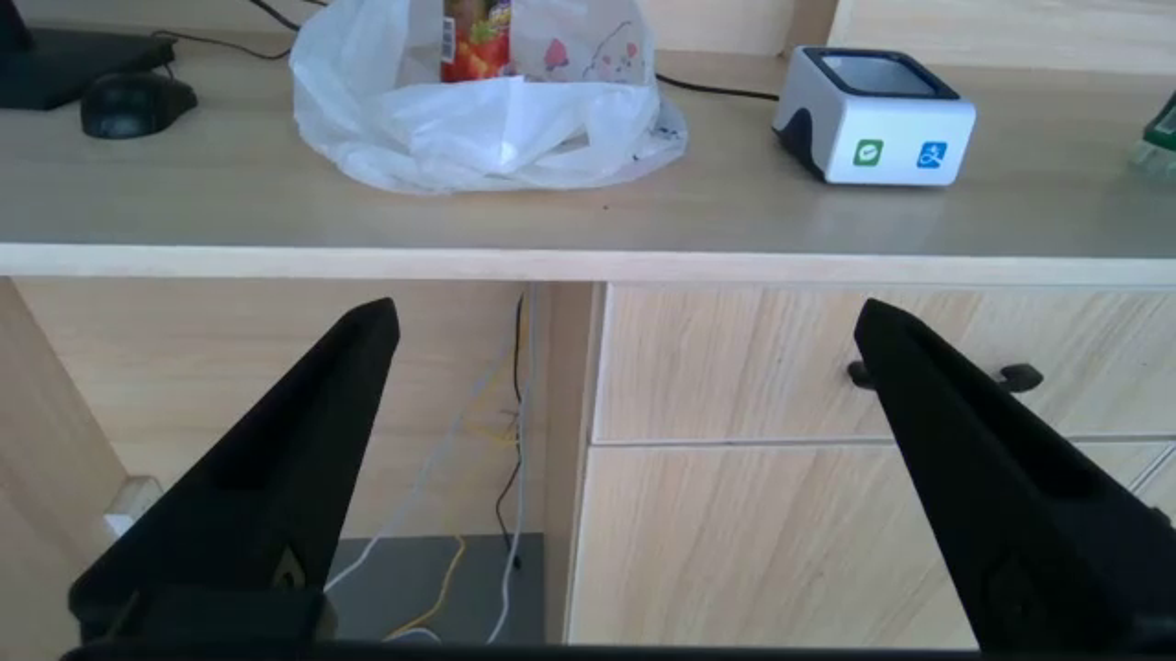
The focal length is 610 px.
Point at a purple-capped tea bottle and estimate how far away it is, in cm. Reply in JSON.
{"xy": [476, 37], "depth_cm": 45.8}
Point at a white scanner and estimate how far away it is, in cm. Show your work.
Location: (866, 120)
Edges: (777, 112), (975, 124)
Apparent size = sqrt((975 - 777)^2 + (124 - 112)^2) = 198 px
Physical size ≈ 13.0 cm
Distance = focal length * physical size / apparent size = 610 * 13.0 / 198 = 40.1 cm
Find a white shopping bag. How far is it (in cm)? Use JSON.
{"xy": [476, 127], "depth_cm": 27.7}
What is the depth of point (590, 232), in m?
0.328
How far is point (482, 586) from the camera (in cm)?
112.7
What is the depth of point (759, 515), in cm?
47.3
